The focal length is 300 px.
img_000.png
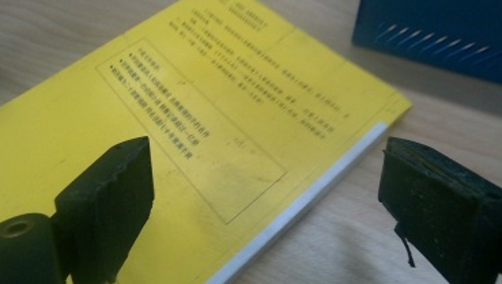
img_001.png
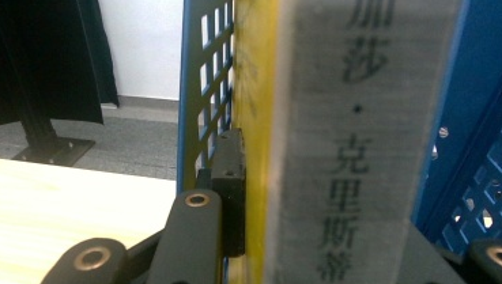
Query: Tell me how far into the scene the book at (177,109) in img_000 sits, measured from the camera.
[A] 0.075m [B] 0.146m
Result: B
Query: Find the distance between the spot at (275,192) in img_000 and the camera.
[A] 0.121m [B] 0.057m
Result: A
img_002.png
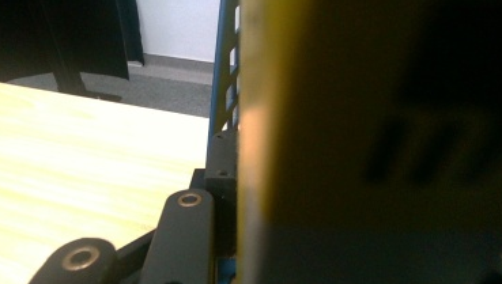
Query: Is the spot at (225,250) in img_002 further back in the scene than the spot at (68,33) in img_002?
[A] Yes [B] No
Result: B
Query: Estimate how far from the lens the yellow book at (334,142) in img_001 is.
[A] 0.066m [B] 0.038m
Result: B
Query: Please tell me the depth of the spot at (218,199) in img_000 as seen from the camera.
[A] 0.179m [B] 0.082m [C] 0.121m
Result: C
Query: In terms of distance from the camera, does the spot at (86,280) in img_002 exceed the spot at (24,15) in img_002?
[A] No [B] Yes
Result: A
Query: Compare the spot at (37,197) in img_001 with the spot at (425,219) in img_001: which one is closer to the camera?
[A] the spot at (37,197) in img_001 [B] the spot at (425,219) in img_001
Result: B
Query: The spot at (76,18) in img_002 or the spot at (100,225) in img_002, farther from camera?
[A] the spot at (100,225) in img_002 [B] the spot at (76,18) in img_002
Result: B
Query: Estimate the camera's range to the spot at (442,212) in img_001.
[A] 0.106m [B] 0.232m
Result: B
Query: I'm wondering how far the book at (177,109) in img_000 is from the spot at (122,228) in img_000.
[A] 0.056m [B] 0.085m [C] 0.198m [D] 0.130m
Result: B
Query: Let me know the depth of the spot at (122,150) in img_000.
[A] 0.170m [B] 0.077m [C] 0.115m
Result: B
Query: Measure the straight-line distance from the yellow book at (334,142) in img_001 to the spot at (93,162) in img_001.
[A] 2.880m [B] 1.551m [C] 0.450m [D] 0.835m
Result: B
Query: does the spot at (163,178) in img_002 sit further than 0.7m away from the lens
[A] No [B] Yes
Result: A
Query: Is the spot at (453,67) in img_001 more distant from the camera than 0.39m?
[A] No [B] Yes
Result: A
